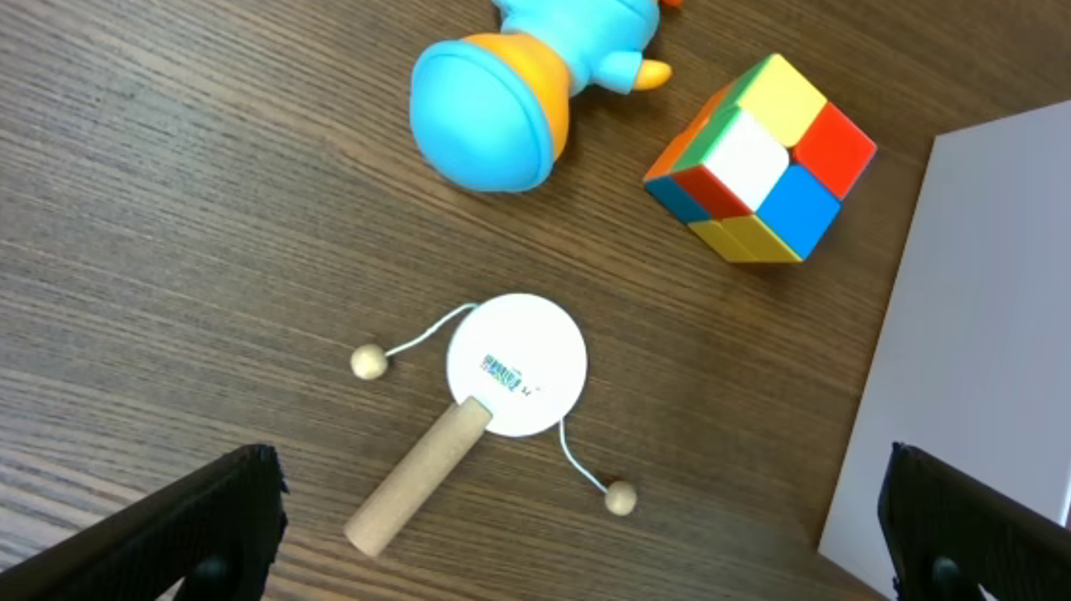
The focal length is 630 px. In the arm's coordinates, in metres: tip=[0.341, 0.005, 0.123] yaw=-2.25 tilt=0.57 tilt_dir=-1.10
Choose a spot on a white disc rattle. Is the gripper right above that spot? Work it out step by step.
White disc rattle: at (517, 356)
Going straight down, the gripper lands at: (488, 373)
Error right in the image ≈ 0.010 m
Error up in the image ≈ 0.005 m
Image right, in the arm's axes = (cos(yaw), sin(yaw)) = (cos(-2.25), sin(-2.25)) = (-0.628, -0.778)
Image up, in the arm's axes = (-sin(yaw), cos(yaw)) = (0.778, -0.628)
Move = error right × image right + error up × image up = 0.010 × (-0.628, -0.778) + 0.005 × (0.778, -0.628) = (-0.002, -0.011) m
Target = tip + move = (0.341, 0.005) + (-0.002, -0.011) = (0.339, -0.006) m
Length of the move = √((-0.002)² + (-0.011)²) = 0.011 m
Lined up (within 0.02 m)? 0.011 < 0.02, so yes
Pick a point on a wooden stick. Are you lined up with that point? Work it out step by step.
Wooden stick: at (457, 429)
Going straight down, the gripper lands at: (488, 373)
Error right in the image ≈ -0.010 m
Error up in the image ≈ -0.017 m
Image right, in the arm's axes = (cos(yaw), sin(yaw)) = (cos(-2.25), sin(-2.25)) = (-0.628, -0.778)
Image up, in the arm's axes = (-sin(yaw), cos(yaw)) = (0.778, -0.628)
Move = error right × image right + error up × image up = -0.010 × (-0.628, -0.778) + (-0.017) × (0.778, -0.628) = (-0.007, 0.018) m
Target = tip + move = (0.341, 0.005) + (-0.007, 0.018) = (0.334, 0.023) m
Length of the move = √((-0.007)² + 0.018²) = 0.019 m
Lined up (within 0.02 m)? 0.019 < 0.02, so yes
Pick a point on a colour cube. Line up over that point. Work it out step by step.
Colour cube: at (752, 176)
Going straight down, the gripper lands at: (488, 373)
Error right in the image ≈ 0.079 m
Error up in the image ≈ 0.066 m
Image right, in the arm's axes = (cos(yaw), sin(yaw)) = (cos(-2.25), sin(-2.25)) = (-0.628, -0.778)
Image up, in the arm's axes = (-sin(yaw), cos(yaw)) = (0.778, -0.628)
Move = error right × image right + error up × image up = 0.079 × (-0.628, -0.778) + 0.066 × (0.778, -0.628) = (0.002, -0.103) m
Target = tip + move = (0.341, 0.005) + (0.002, -0.103) = (0.343, -0.098) m
Length of the move = √(0.002² + (-0.103)²) = 0.103 m
Lined up before moving (within 0.02 m)? 0.103 ≥ 0.02, so no
